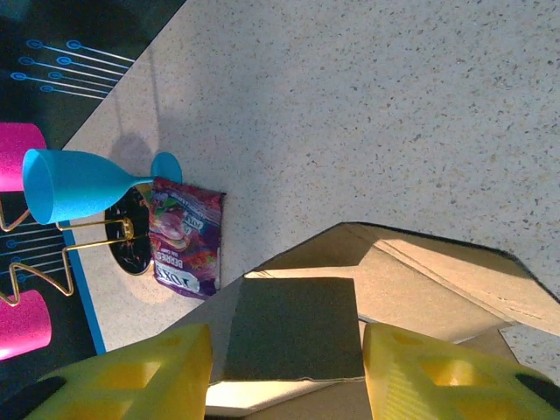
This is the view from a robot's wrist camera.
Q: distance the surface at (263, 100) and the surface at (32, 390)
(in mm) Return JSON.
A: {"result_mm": 356}
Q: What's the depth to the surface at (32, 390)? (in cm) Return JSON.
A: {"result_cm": 6.1}
